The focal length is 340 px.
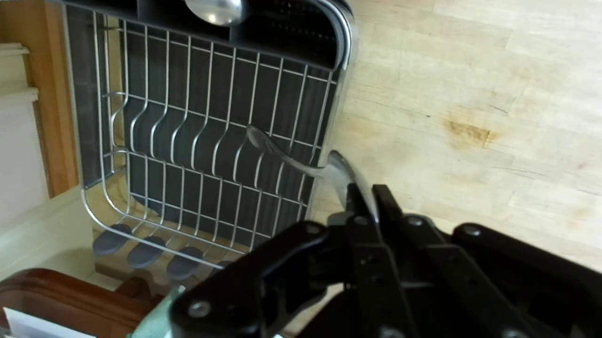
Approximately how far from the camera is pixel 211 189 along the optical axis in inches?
20.04

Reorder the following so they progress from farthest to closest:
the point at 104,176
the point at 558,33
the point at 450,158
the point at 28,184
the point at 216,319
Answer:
1. the point at 28,184
2. the point at 104,176
3. the point at 450,158
4. the point at 558,33
5. the point at 216,319

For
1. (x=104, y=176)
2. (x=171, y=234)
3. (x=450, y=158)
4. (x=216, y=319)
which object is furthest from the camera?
(x=171, y=234)

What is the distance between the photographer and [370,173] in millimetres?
498

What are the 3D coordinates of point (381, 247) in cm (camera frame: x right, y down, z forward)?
(2.3, 2.3, 10.3)

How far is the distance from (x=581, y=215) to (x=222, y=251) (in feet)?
1.641

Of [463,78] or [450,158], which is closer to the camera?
[463,78]

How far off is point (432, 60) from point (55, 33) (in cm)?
172.2

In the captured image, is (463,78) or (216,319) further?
(463,78)

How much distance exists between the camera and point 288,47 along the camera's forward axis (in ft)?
1.046

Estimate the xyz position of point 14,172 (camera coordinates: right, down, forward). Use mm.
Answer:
(-1383, 14, 1654)

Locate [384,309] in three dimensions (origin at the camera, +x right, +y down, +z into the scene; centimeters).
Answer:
(1.8, 3.1, 7.5)

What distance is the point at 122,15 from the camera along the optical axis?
1.076 feet

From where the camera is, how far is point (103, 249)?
19.41 inches

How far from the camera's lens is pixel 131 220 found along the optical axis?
553 mm

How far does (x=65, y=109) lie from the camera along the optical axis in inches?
65.12

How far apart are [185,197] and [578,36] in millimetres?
537

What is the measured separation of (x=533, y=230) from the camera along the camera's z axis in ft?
1.560

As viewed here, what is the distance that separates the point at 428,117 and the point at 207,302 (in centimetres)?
41.9

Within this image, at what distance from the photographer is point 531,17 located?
0.379 metres

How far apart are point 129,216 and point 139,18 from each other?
1.092 feet

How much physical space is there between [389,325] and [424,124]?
41.7 centimetres
